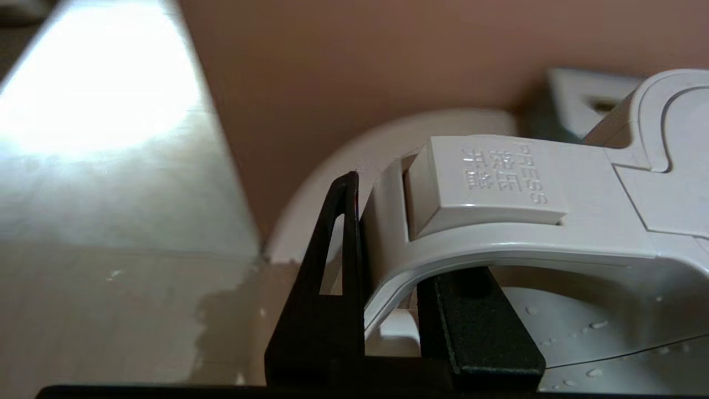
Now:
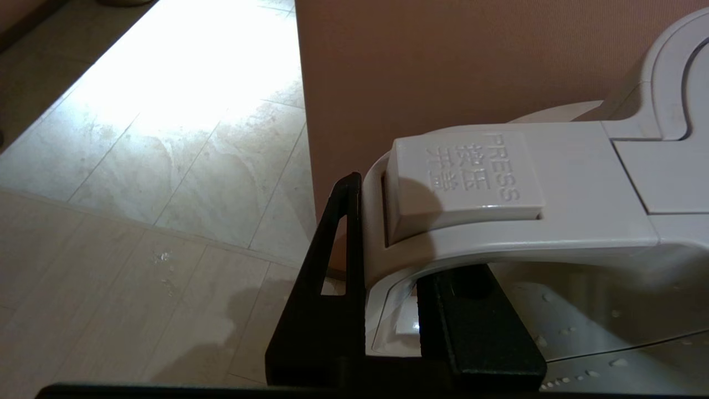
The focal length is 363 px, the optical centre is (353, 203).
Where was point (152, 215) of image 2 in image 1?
[99, 237]
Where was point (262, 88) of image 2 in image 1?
[183, 99]
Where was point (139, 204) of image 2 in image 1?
[84, 229]
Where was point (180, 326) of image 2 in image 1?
[149, 331]
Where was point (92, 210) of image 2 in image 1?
[35, 243]
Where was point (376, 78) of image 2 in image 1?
[270, 114]
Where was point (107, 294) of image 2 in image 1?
[71, 317]
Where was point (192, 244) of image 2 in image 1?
[144, 257]
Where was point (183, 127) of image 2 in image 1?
[112, 148]
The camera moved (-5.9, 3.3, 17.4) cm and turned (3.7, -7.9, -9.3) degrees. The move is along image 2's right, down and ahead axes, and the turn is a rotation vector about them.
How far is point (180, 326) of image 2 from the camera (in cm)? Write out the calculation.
In image 1: (149, 331)
Lens distortion: small
Corrected for the turn = (149, 331) rotated by (-3.7, 7.9, 9.3) degrees = (188, 319)
Disparity in x = 188 − 180 = 8 px, too small to triangulate
Estimated depth ≈ 100.7 cm
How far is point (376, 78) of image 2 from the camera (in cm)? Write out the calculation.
In image 1: (270, 114)
Lens distortion: small
Corrected for the turn = (270, 114) rotated by (-3.7, 7.9, 9.3) degrees = (335, 132)
Disparity in y = 132 − 78 = 54 px
Pixels from centre = 132 − 203 = -71 px
Depth = (focal length × move down − pixels from centre × move ahead) ÷ disparity = (363 × 3.3 − (-71) × 17.4) ÷ 54 = (1197.9 − (-1235.4)) ÷ 54 = 2433.3 ÷ 54 = 45.1 cm
